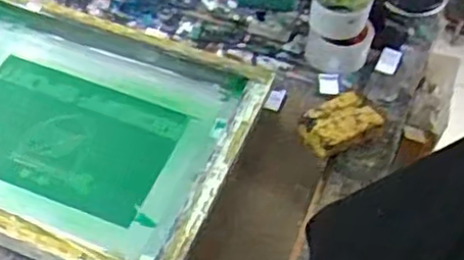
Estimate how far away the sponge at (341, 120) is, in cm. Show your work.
Opposite edges: (304, 143), (372, 105)
True size ≈ 10.9 cm
Size in pixels = sqrt((372 - 304)^2 + (143 - 105)^2) = 78 px
Focal length ≈ 680 px
Distance from the camera = focal length * true size / size in pixels = 680 * 10.9 / 78 = 95.0 cm
